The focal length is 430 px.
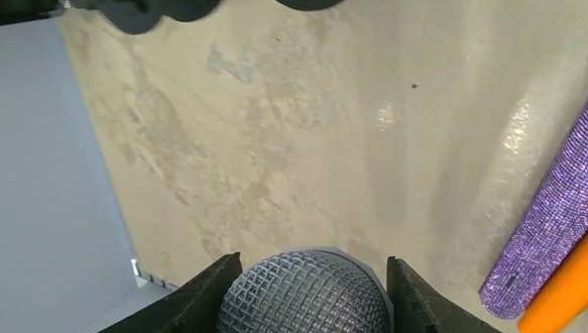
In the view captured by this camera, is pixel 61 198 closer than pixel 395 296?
No

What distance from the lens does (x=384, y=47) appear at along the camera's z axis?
1.080 ft

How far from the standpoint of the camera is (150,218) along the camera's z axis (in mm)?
633

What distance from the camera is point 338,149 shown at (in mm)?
394

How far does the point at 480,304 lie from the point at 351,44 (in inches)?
10.06

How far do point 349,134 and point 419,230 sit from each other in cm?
10.7

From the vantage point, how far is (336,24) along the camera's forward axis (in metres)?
0.345

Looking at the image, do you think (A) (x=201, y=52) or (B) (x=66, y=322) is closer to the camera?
(A) (x=201, y=52)

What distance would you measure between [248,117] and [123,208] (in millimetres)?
325

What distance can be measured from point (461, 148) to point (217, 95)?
0.817 feet

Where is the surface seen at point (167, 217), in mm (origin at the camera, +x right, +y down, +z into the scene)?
(-170, 70, 608)

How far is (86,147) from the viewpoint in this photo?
0.641 metres

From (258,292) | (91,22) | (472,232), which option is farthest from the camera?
(91,22)

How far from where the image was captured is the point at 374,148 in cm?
37.2

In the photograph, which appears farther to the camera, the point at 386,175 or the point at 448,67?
the point at 386,175

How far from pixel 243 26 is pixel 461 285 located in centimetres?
30.4

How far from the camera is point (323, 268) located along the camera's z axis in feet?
0.380

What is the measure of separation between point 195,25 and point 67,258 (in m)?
0.420

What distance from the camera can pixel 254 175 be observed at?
0.471m

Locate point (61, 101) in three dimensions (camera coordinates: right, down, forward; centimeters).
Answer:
(-30.3, -8.4, 60.3)

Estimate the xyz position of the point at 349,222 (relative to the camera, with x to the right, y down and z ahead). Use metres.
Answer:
(0.055, 0.055, 0.423)

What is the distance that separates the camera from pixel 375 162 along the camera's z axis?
1.236 feet

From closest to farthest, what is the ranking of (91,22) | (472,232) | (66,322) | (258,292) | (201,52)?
(258,292) → (472,232) → (201,52) → (91,22) → (66,322)
